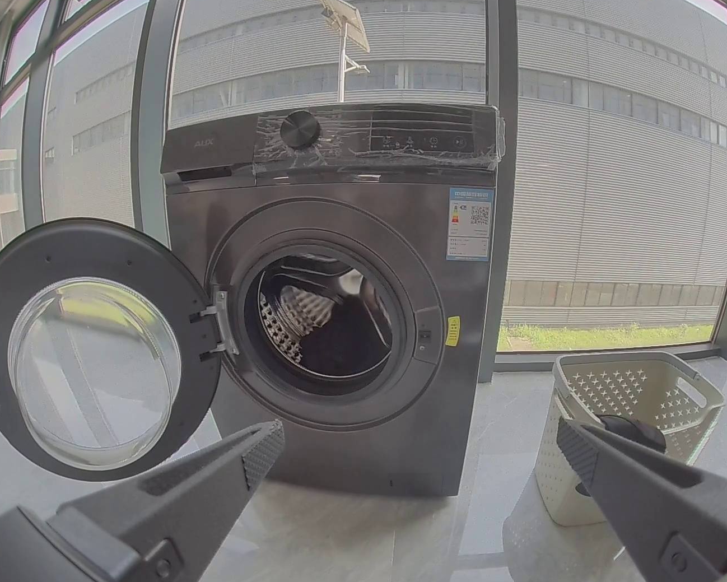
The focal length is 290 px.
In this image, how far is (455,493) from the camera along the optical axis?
59.9cm

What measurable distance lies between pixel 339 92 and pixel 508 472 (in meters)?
1.31

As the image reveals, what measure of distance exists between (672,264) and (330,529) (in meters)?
1.60

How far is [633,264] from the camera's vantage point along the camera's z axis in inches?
34.37

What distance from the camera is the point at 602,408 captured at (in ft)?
1.90

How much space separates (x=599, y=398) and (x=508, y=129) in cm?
84.3

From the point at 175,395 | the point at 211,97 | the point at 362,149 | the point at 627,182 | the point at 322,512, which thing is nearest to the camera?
the point at 362,149

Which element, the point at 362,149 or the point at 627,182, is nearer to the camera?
the point at 362,149

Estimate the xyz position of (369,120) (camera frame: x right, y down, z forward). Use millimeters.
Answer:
(3, -248, 385)

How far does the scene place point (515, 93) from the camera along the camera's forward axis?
0.72 meters

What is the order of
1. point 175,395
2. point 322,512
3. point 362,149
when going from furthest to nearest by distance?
point 322,512, point 175,395, point 362,149

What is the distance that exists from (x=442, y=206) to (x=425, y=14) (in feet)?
3.29

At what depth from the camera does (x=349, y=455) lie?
0.60 m

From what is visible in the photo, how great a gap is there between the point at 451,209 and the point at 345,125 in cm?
20.1

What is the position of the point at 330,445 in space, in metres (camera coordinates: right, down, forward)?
(-0.079, 0.333, 0.597)

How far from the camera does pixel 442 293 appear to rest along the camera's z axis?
0.45 meters

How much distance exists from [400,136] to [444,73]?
2.557 feet

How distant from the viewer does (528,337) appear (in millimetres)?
1063

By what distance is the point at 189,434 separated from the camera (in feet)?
1.67

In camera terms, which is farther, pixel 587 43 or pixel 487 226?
pixel 587 43

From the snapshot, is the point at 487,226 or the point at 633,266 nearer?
the point at 487,226

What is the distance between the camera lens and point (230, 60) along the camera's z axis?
1.00 m

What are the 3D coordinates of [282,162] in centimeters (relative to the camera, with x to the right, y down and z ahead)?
(-13.0, -19.4, 42.3)
